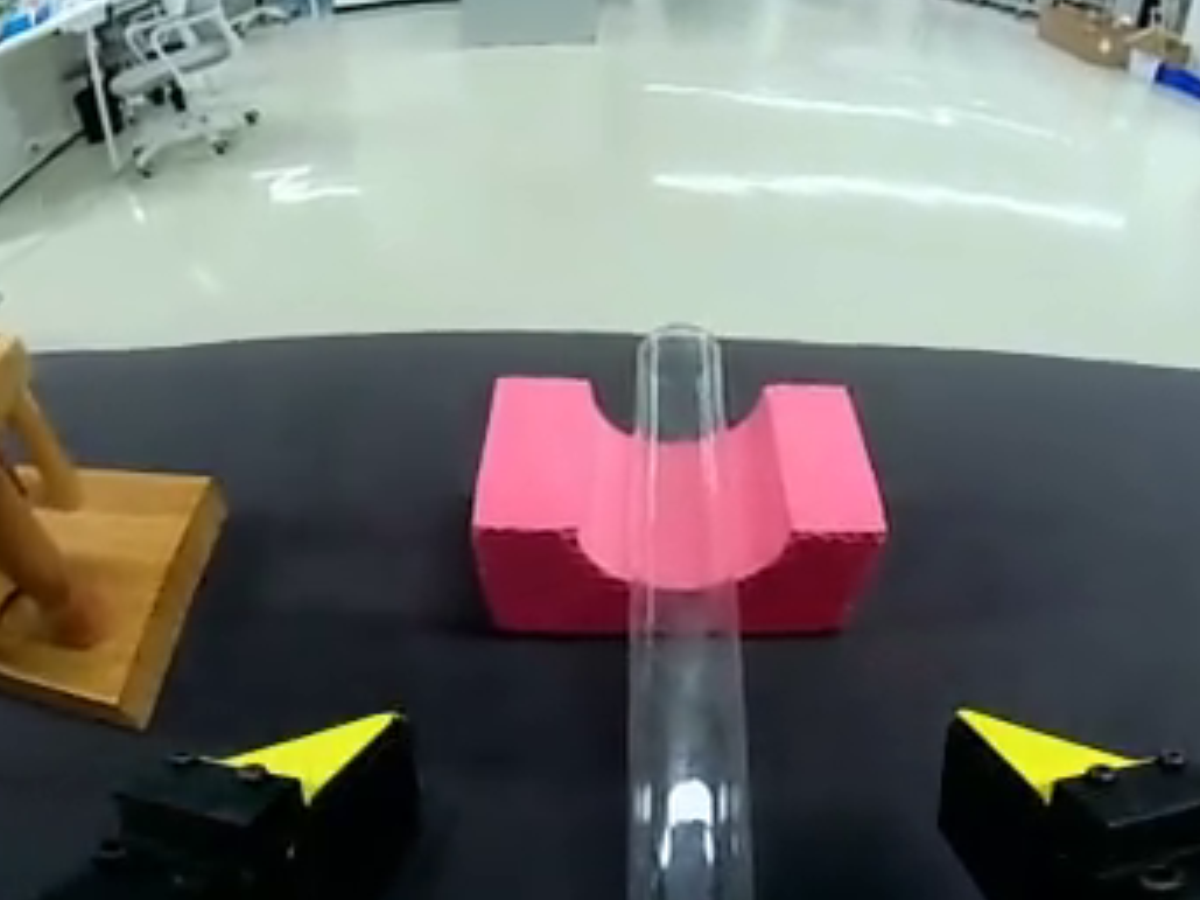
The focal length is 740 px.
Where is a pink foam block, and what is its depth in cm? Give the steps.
Pixel: (795, 527)
Edge pixels: (474, 506), (879, 506)
Size in pixels = 879 - 474 = 405 px
True size ≈ 7.8 cm
Distance from the camera = focal length · true size / size in pixels = 740 · 7.8 / 405 = 14.3 cm
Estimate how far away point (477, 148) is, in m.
2.269
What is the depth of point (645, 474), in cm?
15.2
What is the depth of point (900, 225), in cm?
212.1
